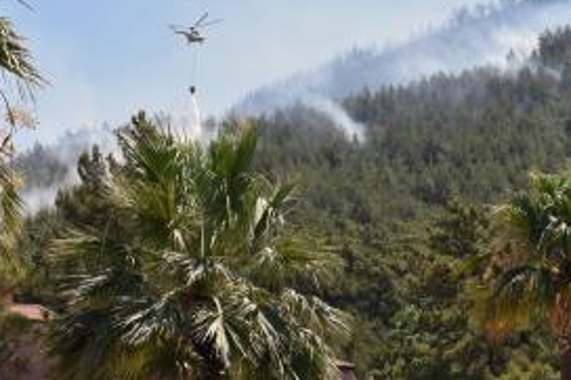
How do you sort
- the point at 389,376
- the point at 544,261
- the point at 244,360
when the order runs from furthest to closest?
the point at 389,376
the point at 544,261
the point at 244,360

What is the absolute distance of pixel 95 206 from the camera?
45001mm

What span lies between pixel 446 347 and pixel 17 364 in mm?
29762

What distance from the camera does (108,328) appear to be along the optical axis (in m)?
22.4

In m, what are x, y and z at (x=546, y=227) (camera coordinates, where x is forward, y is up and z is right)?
(36.59, -0.82, 5.66)

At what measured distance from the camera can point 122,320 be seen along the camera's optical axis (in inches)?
880

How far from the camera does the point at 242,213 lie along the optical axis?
76.6 feet

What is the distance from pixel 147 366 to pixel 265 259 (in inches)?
86.0

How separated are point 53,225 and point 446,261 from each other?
29902 mm

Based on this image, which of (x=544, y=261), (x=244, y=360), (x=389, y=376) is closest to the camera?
(x=244, y=360)

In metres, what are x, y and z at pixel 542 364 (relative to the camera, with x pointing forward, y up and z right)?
(71.51, -7.34, 10.85)

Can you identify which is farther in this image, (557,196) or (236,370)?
(557,196)

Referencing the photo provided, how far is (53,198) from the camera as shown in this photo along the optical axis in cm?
5129

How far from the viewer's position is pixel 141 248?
23222 mm

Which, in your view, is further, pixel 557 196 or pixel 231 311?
pixel 557 196

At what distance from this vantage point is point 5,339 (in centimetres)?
4636

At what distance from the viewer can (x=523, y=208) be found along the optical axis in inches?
1461

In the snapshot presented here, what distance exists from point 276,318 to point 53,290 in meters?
25.3

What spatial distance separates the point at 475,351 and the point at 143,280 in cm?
5164

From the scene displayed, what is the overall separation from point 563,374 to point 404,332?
40573mm

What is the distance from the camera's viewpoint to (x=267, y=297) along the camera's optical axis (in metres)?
23.1

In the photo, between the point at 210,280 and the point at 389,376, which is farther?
the point at 389,376

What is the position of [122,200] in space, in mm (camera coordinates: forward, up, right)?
(23544, -145, -2265)
